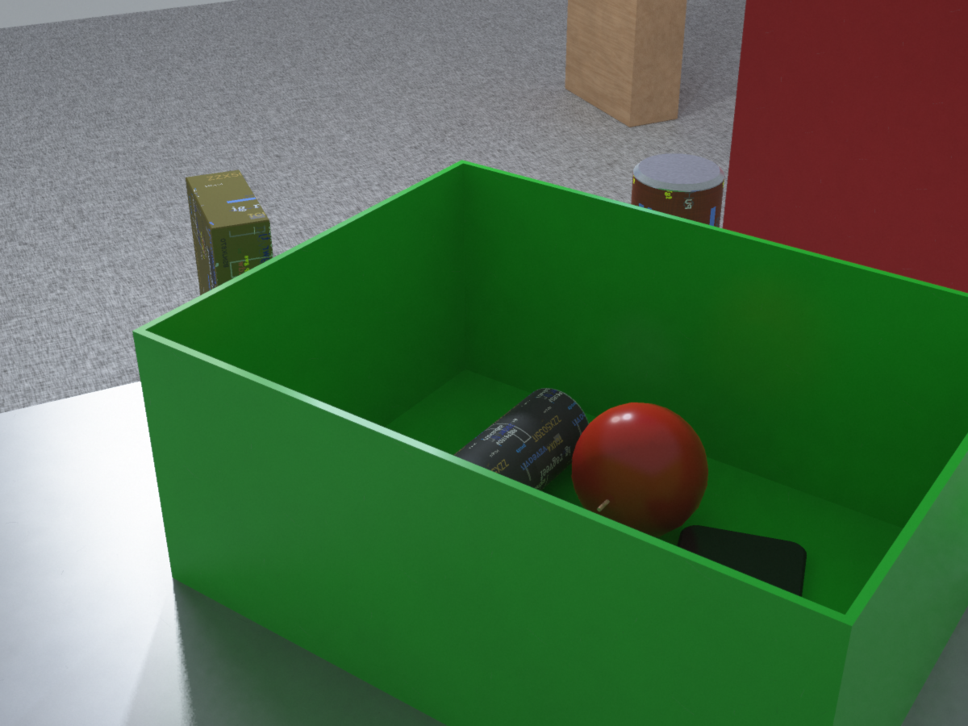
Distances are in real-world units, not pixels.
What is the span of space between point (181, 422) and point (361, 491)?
12.7 cm

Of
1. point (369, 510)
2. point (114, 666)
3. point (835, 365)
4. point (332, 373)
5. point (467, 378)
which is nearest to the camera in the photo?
point (369, 510)

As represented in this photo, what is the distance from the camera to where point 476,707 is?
2.114 feet

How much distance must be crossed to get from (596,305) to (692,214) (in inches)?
7.47

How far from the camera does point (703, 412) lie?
857 mm

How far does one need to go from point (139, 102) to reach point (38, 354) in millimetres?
1625

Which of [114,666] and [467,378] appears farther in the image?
[467,378]

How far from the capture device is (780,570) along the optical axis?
2.479ft

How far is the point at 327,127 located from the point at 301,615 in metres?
3.36

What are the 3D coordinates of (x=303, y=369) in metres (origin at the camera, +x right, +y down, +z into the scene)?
(-0.114, 0.004, 0.806)

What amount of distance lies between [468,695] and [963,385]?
33.9 cm

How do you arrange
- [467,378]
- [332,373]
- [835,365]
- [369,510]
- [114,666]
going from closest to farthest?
1. [369,510]
2. [114,666]
3. [835,365]
4. [332,373]
5. [467,378]

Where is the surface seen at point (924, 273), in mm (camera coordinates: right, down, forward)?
(869, -177, 2513)

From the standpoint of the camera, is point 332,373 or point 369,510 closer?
point 369,510

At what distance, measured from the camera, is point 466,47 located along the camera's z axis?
15.221 feet

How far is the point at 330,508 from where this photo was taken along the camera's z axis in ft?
2.12

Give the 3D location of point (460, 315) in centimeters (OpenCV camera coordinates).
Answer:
(-1.8, -3.6, 94.3)

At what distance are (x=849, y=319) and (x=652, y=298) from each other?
134 mm

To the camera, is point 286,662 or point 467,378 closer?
point 286,662

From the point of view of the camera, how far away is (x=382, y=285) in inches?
33.49

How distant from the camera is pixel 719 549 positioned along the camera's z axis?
0.77 m

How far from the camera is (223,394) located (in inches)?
25.88

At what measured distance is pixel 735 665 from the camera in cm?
52.7
